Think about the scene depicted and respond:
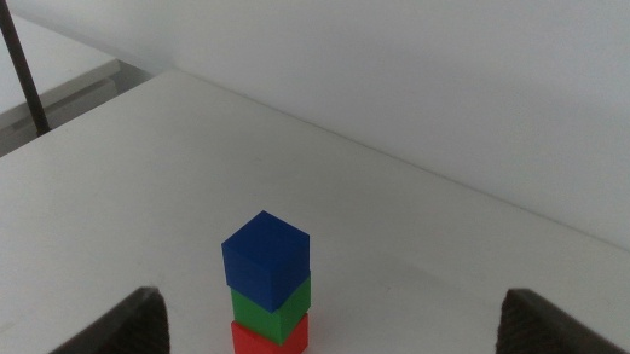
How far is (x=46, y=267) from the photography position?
600 mm

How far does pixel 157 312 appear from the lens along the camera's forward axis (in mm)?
107

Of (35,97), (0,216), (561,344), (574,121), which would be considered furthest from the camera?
(35,97)

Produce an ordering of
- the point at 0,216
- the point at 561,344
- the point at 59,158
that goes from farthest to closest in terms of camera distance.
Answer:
the point at 59,158 > the point at 0,216 > the point at 561,344

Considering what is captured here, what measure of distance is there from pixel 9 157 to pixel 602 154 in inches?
29.03

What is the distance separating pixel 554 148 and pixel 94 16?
0.788 m

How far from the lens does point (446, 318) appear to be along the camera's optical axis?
556 mm

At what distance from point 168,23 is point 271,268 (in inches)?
23.86

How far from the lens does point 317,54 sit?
74.2 cm

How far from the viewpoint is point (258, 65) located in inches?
32.28

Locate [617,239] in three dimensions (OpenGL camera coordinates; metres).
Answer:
(0.347, -0.072, -0.636)

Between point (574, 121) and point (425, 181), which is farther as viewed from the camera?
point (425, 181)

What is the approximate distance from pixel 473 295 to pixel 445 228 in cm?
9.3

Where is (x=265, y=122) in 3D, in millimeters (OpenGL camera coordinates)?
(-73, 80, -803)

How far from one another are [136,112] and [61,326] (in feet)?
1.216

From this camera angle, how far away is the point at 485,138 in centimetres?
65.6

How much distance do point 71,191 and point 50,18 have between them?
528 millimetres

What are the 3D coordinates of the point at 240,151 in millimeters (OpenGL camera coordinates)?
(-103, 35, -752)

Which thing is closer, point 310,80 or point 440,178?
point 440,178

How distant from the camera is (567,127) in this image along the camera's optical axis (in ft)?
1.948

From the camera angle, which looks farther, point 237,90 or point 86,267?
point 237,90

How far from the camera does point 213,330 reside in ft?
1.782

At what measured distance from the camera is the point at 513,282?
589 millimetres
